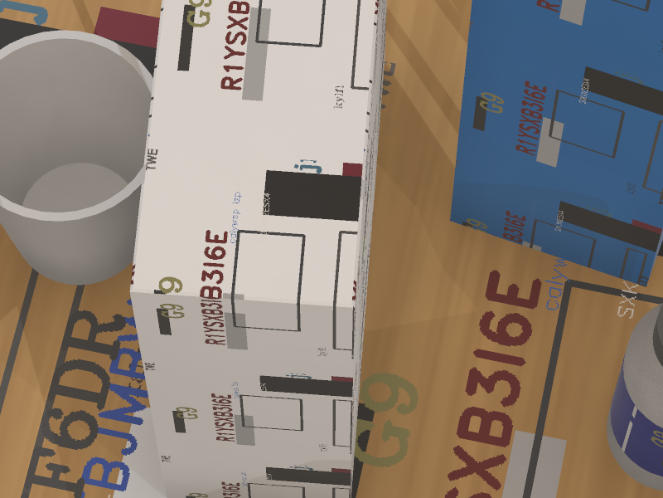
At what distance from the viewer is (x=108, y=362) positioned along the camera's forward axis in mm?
979

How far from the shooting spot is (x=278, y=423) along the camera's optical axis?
879mm

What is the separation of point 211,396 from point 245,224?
8.7cm

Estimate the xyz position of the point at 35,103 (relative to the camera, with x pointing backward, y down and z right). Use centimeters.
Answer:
(-96.3, -4.9, -9.9)

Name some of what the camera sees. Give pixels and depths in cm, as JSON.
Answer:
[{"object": "cup", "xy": [72, 153], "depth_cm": 99.6}]

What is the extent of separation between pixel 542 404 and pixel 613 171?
99mm

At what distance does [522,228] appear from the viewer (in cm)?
98.1

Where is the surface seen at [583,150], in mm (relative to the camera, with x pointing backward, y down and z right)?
(-908, -31, 80)

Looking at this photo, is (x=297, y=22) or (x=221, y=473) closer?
(x=297, y=22)

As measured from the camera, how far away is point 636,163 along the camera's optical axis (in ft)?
2.961

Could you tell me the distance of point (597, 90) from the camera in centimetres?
86.6

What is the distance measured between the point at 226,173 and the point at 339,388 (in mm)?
84

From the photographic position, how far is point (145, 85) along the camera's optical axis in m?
0.930

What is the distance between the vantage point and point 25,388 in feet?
3.199

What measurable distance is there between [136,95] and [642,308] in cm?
19.0

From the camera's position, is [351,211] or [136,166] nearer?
[351,211]

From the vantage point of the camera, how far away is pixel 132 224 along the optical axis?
94.8 centimetres

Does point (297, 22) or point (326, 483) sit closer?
point (297, 22)
